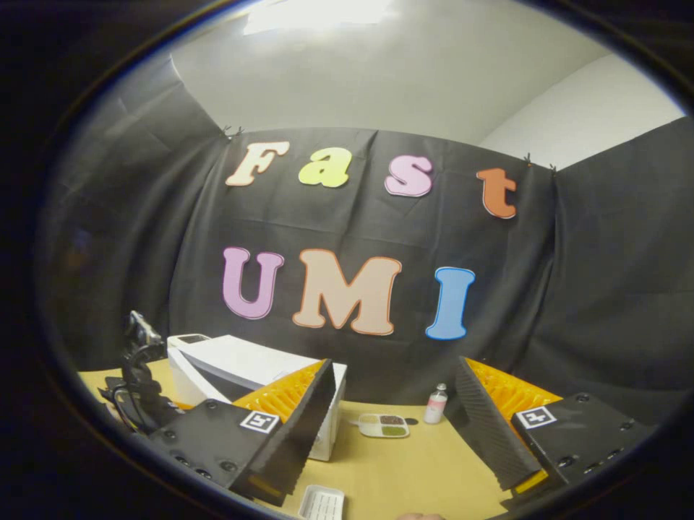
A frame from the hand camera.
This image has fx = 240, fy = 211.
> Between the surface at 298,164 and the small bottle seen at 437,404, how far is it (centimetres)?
123.0
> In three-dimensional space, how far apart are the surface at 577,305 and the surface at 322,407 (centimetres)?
95.9
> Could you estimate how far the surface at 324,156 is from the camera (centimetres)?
97.5
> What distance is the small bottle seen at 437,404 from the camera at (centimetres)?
58.6
